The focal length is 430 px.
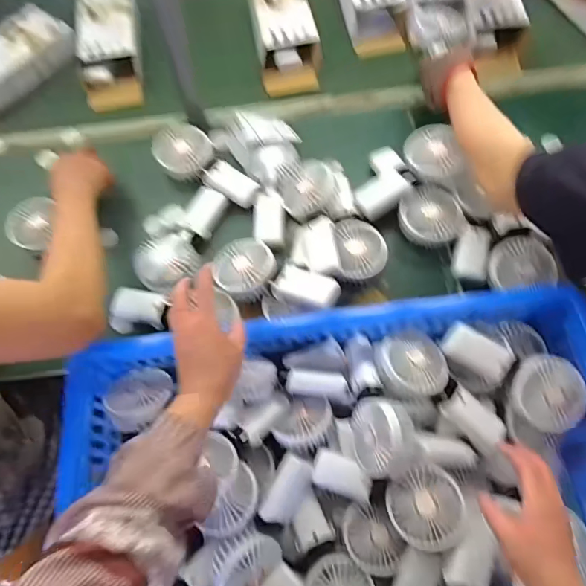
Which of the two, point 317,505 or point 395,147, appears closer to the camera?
point 317,505

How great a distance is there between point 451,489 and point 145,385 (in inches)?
16.35

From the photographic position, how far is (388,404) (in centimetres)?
51.5

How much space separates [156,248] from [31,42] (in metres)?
0.48

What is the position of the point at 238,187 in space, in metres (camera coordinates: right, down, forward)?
(-0.086, -0.165, 0.675)

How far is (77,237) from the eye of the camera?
52.5 centimetres

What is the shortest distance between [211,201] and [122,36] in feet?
1.24

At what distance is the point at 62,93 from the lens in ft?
2.65

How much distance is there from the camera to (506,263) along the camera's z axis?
0.61 m

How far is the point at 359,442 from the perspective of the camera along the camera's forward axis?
1.807 feet

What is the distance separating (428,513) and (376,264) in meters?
0.32

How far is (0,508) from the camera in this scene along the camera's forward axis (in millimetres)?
597

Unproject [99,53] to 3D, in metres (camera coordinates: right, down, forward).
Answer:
(-0.345, -0.426, 0.768)

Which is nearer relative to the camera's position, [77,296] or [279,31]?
[77,296]

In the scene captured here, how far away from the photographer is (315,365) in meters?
0.60

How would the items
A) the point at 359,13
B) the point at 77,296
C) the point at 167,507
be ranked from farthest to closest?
the point at 359,13 → the point at 77,296 → the point at 167,507

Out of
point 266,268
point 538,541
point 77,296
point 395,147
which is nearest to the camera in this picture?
point 538,541

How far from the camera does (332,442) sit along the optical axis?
0.61m

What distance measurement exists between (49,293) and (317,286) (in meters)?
0.31

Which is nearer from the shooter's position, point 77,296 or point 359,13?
point 77,296

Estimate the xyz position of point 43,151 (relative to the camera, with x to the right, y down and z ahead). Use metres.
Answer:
(-0.429, -0.243, 0.741)

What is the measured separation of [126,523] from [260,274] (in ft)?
1.11

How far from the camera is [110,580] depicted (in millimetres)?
306
